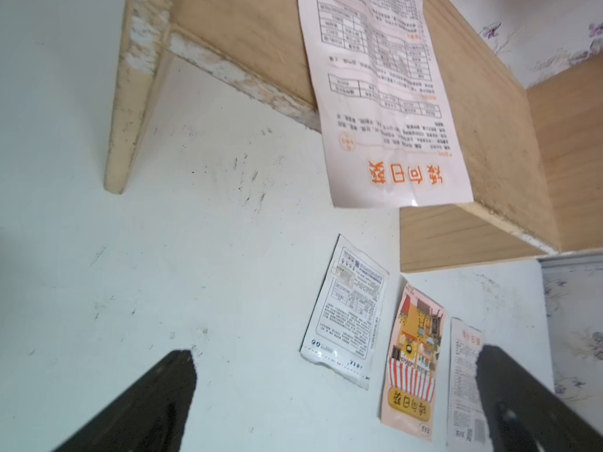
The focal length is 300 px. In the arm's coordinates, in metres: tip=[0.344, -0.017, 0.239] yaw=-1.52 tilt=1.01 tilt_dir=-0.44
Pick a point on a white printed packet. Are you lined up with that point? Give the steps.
White printed packet: pixel (340, 336)
Going straight down, the gripper lands at: (184, 336)
Error right in the picture ≈ 0.176 m
Error up in the picture ≈ -0.006 m
Picture right, in the arm's axes = (cos(yaw), sin(yaw)) = (cos(-1.52), sin(-1.52)) = (0.051, -0.999)
Picture up, in the arm's axes = (-sin(yaw), cos(yaw)) = (0.999, 0.051)
Move = error right × picture right + error up × picture up = 0.176 × (0.051, -0.999) + (-0.006) × (0.999, 0.051) = (0.003, -0.176) m
Goal = tip + move = (0.344, -0.017) + (0.003, -0.176) = (0.347, -0.193) m
Length of the move = √(0.003² + (-0.176)²) = 0.176 m
Lined up (within 0.02 m)? 0.176 ≥ 0.02, so no
